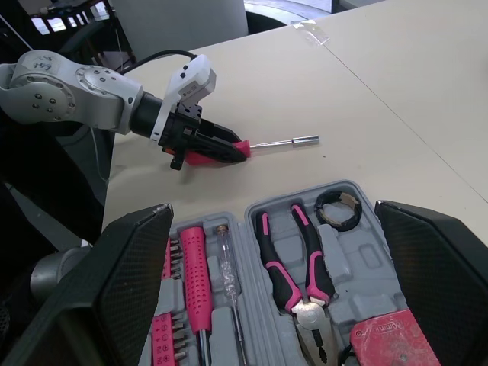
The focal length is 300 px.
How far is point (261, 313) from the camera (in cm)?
23.7
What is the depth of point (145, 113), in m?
0.334
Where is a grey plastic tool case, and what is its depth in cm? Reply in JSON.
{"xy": [356, 255], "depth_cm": 26.5}
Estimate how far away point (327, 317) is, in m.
0.230
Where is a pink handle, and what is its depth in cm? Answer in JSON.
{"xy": [197, 282], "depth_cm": 26.0}
